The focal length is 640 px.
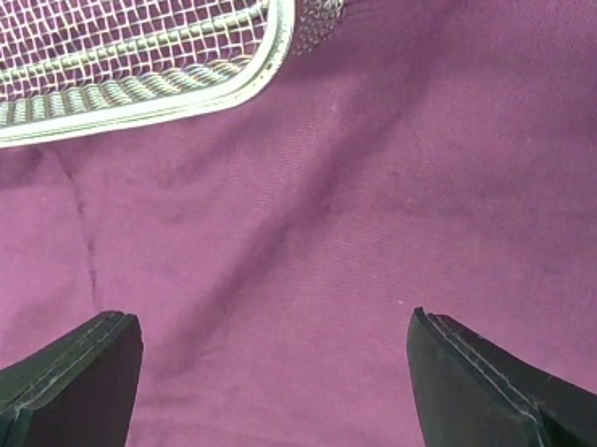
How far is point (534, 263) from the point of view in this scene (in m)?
0.21

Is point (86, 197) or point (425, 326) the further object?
point (86, 197)

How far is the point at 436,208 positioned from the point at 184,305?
0.13 meters

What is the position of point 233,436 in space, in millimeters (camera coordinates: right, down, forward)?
(-32, 105, 310)

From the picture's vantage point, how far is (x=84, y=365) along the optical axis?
0.355ft

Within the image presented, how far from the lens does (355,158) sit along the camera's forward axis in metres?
0.23

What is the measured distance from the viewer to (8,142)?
193 mm

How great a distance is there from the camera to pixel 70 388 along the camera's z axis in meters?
0.10

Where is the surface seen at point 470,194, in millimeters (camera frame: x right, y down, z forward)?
(57, -10, 214)

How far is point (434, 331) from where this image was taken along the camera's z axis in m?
0.13

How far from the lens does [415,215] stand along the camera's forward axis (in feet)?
0.74

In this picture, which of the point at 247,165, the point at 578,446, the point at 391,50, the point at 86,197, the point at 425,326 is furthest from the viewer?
the point at 86,197

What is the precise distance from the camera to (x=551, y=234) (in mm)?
208

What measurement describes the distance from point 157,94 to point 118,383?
81 millimetres

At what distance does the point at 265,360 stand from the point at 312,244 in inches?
2.59

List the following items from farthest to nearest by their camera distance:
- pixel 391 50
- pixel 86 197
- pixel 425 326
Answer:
pixel 86 197, pixel 391 50, pixel 425 326

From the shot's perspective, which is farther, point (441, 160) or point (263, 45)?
point (441, 160)

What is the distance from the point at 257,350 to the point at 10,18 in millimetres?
176

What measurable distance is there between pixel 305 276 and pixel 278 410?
0.246 ft

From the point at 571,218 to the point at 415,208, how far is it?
5.0 cm

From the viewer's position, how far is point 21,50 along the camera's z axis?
26.6cm

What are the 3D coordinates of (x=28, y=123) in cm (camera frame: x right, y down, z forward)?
(-8.2, -3.0, 18.9)
